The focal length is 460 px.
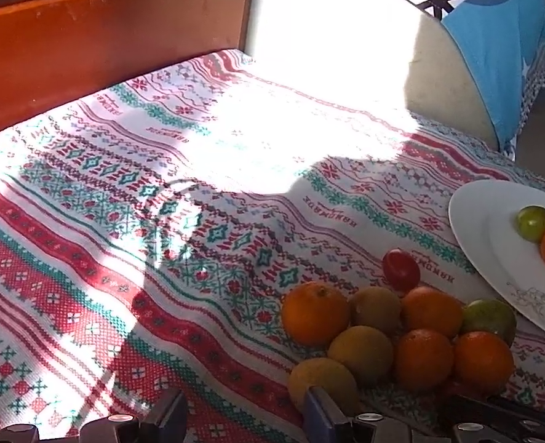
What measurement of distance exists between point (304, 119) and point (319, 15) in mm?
159

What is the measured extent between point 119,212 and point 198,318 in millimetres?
88

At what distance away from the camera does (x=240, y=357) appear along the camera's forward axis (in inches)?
7.69

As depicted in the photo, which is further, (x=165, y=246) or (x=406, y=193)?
(x=406, y=193)

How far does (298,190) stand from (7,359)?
0.676 feet

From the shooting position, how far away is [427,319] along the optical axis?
0.207 metres

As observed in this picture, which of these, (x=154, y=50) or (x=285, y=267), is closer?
(x=285, y=267)

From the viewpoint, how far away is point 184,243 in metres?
0.247

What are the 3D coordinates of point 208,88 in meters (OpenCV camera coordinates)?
(-0.060, -0.129, 0.428)

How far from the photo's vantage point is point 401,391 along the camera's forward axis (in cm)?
19.3

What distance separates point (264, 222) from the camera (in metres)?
0.267

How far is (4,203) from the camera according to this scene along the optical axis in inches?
9.74

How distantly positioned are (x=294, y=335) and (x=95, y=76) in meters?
0.292

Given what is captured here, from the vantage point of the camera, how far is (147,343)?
19.1 cm

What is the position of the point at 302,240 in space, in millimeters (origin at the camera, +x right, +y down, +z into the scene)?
(18, 11, 271)

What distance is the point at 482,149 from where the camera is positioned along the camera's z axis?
0.432m

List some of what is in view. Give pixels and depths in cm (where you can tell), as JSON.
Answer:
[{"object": "wooden headboard", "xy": [31, 35], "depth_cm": 29.1}, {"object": "small red tomato", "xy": [400, 269], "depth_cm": 24.7}, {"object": "brown fruit", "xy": [320, 383]}]

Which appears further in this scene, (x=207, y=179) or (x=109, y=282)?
(x=207, y=179)
